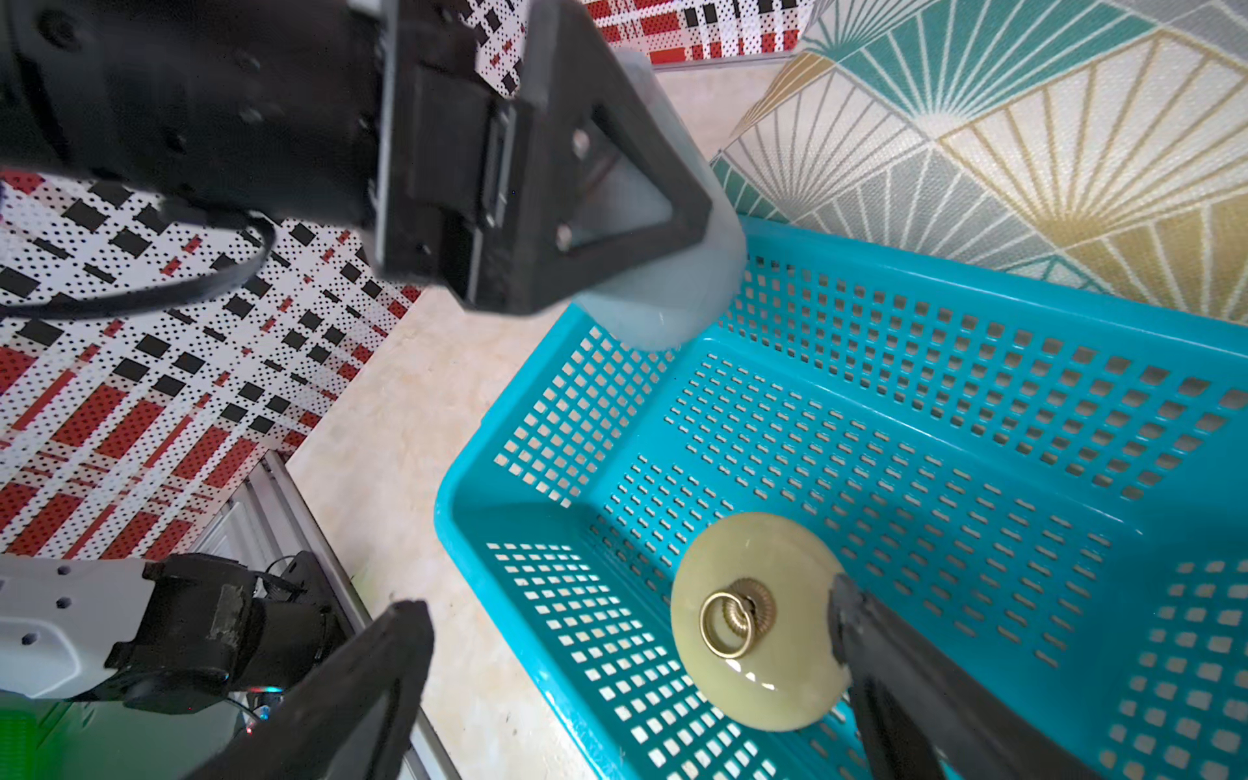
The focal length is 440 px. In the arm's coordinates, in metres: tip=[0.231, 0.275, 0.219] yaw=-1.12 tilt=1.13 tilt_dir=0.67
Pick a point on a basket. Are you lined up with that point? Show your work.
Basket: pixel (998, 431)
Going straight down, the gripper lands at: (741, 676)
Offset right in the image ≈ 0.144 m
Offset up in the image ≈ 0.109 m
Image right, in the arm's axes = (cos(yaw), sin(yaw)) = (cos(-1.12), sin(-1.12)) = (0.436, -0.900)
Image up, in the arm's axes = (-sin(yaw), cos(yaw)) = (0.900, 0.436)
Move = offset right × image right + offset up × image up = 0.144 × (0.436, -0.900) + 0.109 × (0.900, 0.436) = (0.161, -0.082) m
Target = tip + move = (0.231, 0.275) + (0.161, -0.082) = (0.392, 0.193) m
Distance to move = √(0.161² + (-0.082)²) = 0.181 m
Lined up (within 0.02 m)? 0.181 ≥ 0.02, so no
